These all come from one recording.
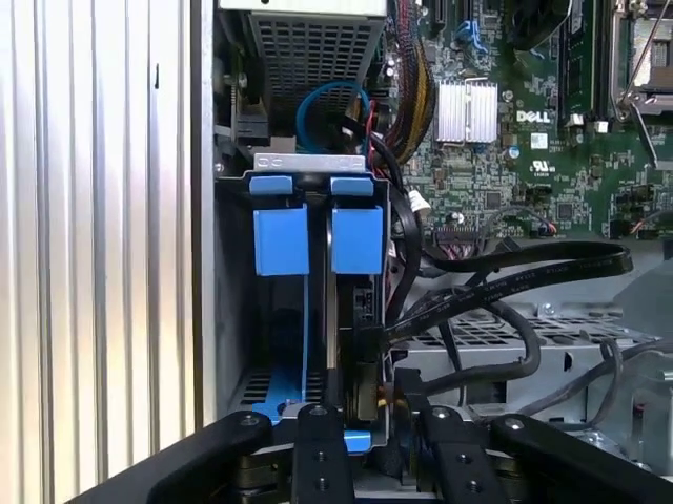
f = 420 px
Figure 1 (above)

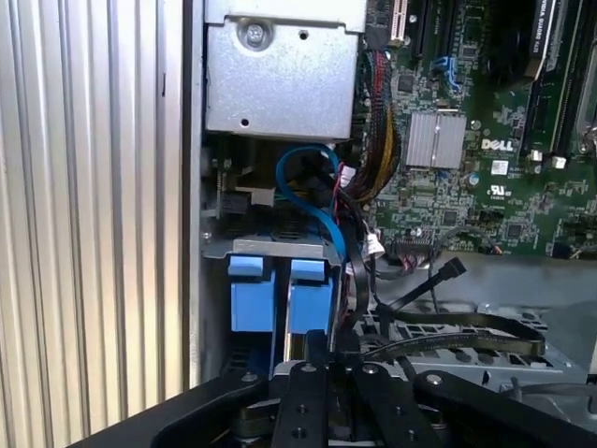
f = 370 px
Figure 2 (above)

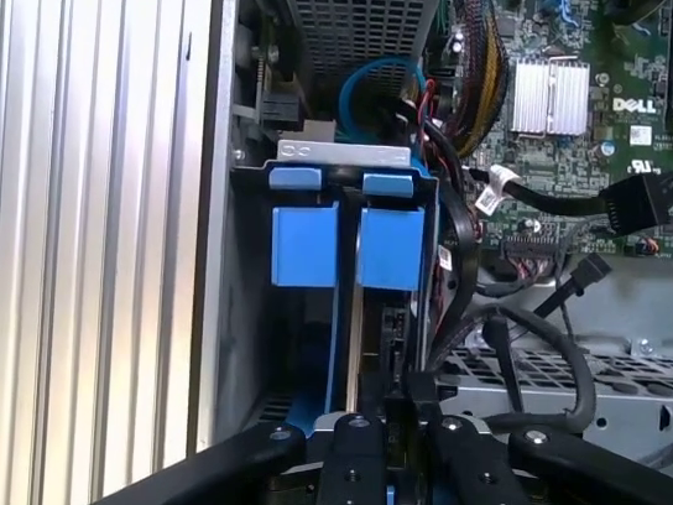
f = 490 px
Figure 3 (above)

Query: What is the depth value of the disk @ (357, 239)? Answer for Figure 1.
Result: Roughly 166 mm.
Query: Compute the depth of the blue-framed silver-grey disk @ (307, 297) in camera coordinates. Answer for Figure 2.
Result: Roughly 185 mm.
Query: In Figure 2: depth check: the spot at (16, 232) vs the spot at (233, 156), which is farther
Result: The spot at (16, 232).
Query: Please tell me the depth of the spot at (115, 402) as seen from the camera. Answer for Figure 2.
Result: Roughly 373 mm.
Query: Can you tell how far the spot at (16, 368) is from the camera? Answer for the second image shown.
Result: Roughly 365 mm.
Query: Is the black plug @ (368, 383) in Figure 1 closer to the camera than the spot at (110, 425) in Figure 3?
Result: Yep.
